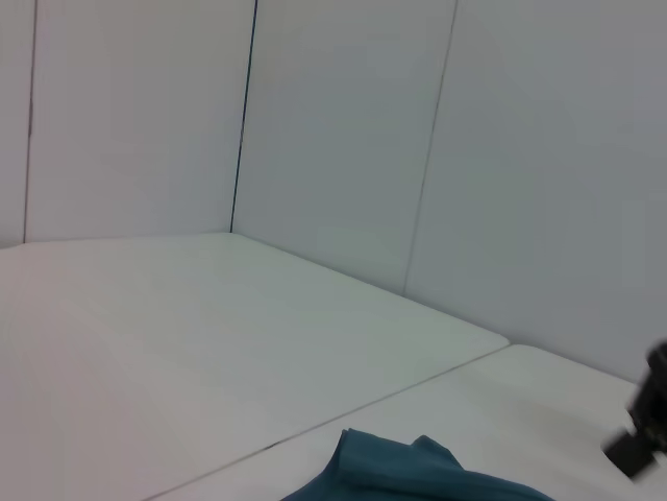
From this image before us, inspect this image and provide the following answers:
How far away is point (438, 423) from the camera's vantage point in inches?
23.50

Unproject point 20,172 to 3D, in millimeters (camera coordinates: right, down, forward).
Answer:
(-433, -116, 905)

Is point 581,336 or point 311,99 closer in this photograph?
point 581,336

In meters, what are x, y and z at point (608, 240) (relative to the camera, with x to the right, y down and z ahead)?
(0.352, -0.018, 0.802)

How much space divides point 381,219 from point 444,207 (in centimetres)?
11.5

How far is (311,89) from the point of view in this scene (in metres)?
1.09

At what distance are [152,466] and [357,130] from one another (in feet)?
2.30

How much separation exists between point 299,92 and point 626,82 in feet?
1.74

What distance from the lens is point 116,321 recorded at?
70.8 cm

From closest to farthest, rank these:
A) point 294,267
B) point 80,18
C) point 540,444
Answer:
point 540,444 → point 80,18 → point 294,267

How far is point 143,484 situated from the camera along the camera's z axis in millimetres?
435

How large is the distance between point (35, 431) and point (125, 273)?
0.42m

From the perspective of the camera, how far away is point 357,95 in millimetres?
1029

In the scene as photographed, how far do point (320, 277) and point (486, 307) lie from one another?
269 mm

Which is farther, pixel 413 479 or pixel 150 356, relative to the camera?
pixel 150 356

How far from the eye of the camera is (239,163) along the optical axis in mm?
1210

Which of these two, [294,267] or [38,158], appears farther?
[294,267]

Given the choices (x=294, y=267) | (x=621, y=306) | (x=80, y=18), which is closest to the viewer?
(x=621, y=306)

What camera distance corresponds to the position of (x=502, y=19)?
0.87m

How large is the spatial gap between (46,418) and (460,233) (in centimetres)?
62.6

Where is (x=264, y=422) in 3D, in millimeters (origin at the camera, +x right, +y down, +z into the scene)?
(-54, 143, 545)

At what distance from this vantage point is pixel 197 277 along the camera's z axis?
36.25 inches

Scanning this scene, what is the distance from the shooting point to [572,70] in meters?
0.82
